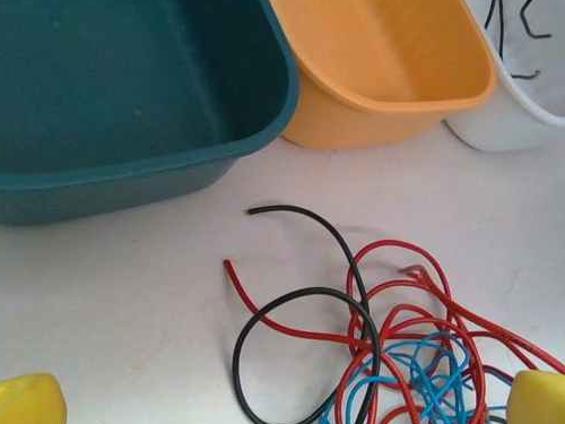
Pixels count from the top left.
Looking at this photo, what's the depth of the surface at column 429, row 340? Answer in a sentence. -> In this image, the depth of the surface at column 429, row 340 is roughly 25.9 cm.
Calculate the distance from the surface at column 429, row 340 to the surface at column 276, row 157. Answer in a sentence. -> Measured in 3D, the distance from the surface at column 429, row 340 to the surface at column 276, row 157 is 14.1 cm.
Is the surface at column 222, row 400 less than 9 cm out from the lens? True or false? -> False.
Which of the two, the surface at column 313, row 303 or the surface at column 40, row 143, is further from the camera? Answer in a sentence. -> As for the surface at column 313, row 303 and the surface at column 40, row 143, the farther away is the surface at column 313, row 303.
